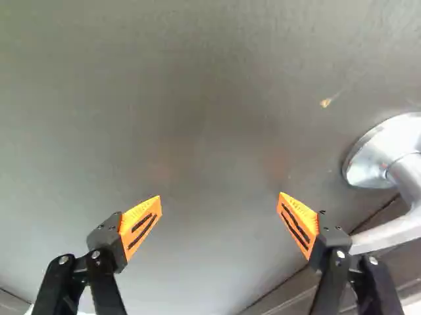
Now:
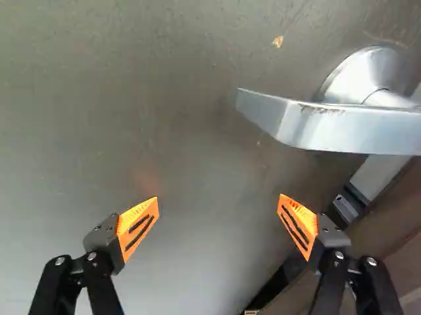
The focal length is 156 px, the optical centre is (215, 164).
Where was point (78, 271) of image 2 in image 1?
on the gripper
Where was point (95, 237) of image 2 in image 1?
moved
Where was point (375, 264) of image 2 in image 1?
on the gripper
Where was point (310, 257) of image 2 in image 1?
on the gripper
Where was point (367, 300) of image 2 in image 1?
on the gripper
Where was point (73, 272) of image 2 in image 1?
on the gripper
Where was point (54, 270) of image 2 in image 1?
on the gripper
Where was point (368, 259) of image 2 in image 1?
on the gripper
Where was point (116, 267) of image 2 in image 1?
on the gripper
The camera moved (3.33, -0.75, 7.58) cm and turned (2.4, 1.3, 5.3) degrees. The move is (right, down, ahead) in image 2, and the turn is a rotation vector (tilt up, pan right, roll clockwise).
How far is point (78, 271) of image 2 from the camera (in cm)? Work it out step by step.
Match in image 1: it moves with the camera, so can't triangulate
Depth ≈ 9.8 cm
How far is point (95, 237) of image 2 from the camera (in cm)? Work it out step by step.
Match in image 1: it moved, so can't triangulate
Depth ≈ 10.4 cm
